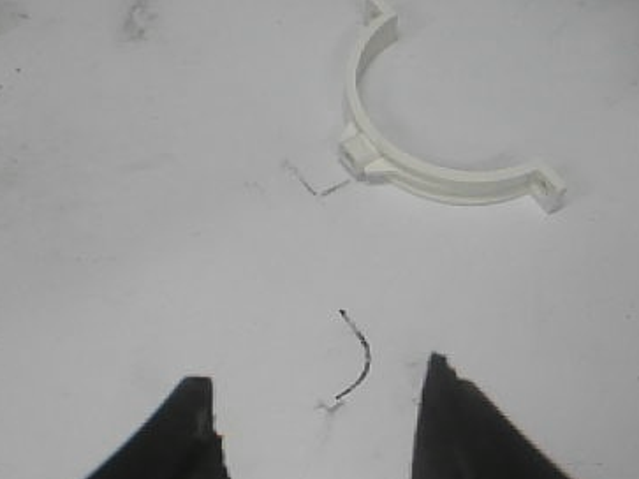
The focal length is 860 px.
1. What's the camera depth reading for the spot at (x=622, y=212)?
Roughly 16.2 inches.
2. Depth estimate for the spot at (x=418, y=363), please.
Roughly 14.7 inches.
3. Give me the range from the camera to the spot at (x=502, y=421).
Roughly 4.2 inches.
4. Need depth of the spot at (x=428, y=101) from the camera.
Roughly 17.5 inches.
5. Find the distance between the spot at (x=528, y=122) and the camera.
Roughly 17.2 inches.
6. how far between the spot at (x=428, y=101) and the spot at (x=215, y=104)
Roughly 4.3 inches.
